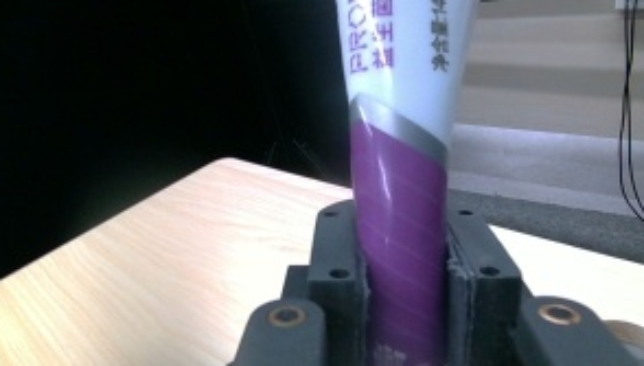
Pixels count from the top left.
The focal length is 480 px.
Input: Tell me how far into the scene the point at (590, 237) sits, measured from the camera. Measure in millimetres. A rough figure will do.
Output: Estimated at 1356 mm.
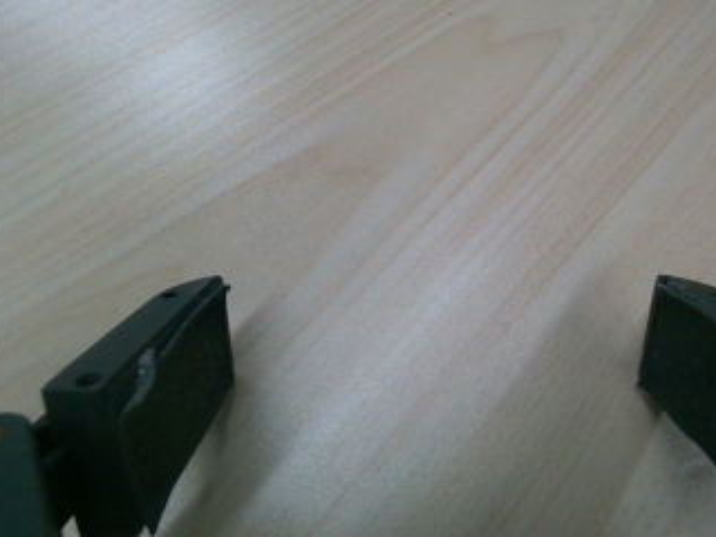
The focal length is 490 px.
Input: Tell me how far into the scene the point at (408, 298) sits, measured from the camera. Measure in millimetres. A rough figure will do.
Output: Estimated at 113 mm.
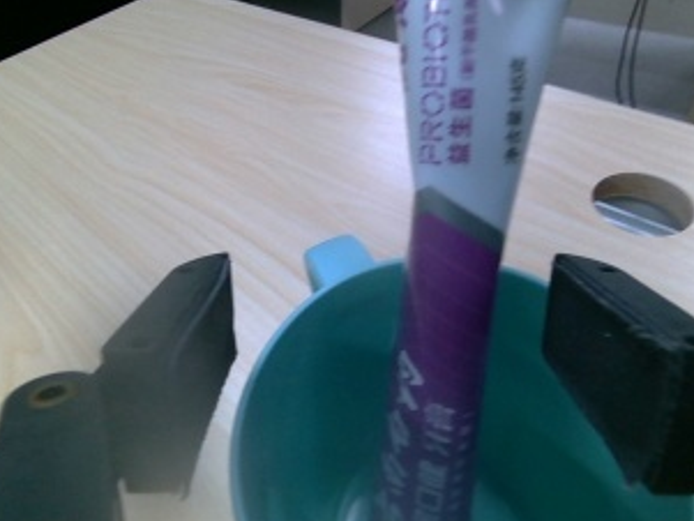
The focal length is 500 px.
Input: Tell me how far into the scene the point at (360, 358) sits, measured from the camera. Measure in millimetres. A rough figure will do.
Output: Estimated at 142 mm.
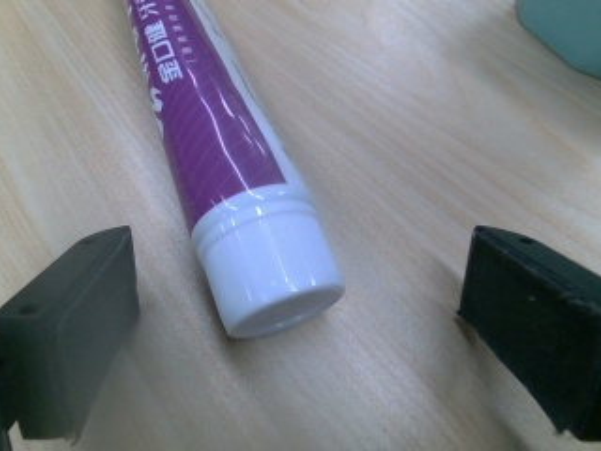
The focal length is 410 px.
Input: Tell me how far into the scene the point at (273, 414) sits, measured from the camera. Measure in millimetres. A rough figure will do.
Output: Estimated at 91 mm.
